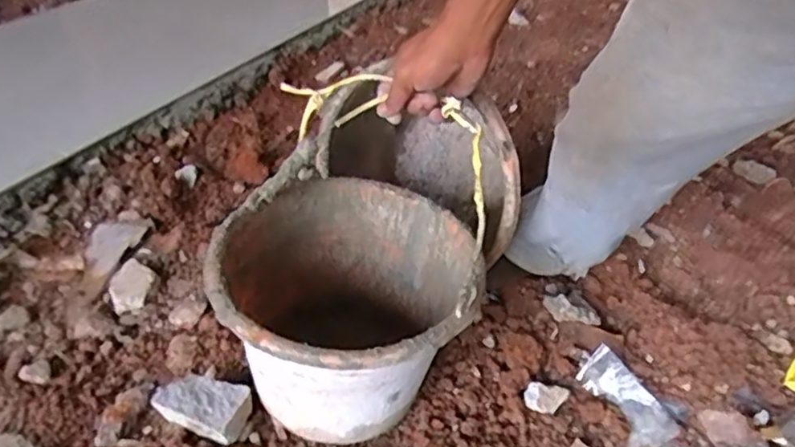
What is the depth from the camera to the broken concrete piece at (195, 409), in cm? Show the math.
Edge pixels: (155, 390), (246, 425)
Physical size across the line of sight ~ 10.9 cm
Apparent size = sqrt((246 - 155)**2 + (425 - 390)**2) = 97 px
Focal length ~ 640 px
Distance = focal length * physical size / apparent size = 640 * 10.9 / 97 = 71.9 cm
